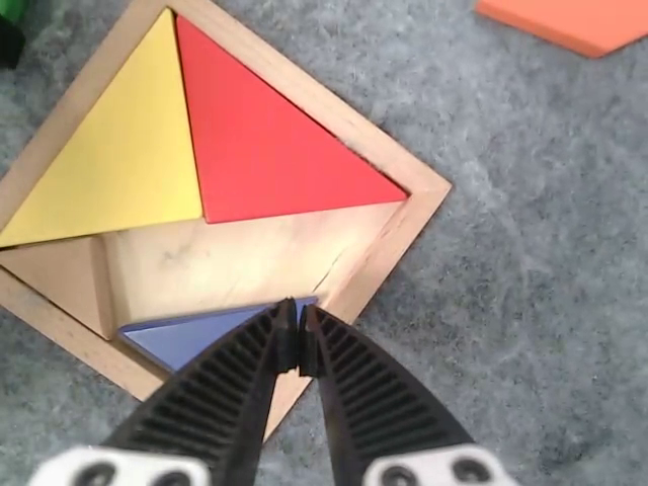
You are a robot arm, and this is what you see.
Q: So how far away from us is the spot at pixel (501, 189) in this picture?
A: 170 mm
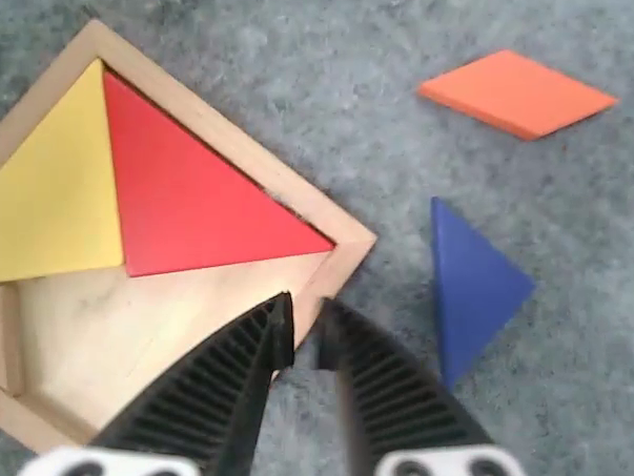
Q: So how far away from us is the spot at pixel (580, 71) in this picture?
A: 191 mm
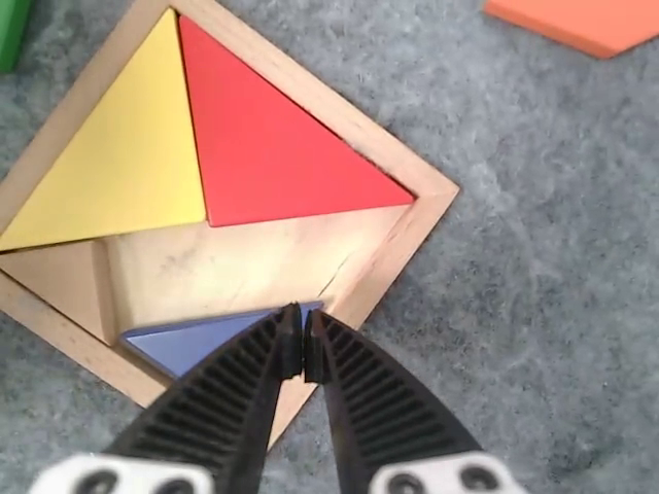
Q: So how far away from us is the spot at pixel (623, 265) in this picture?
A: 173 mm
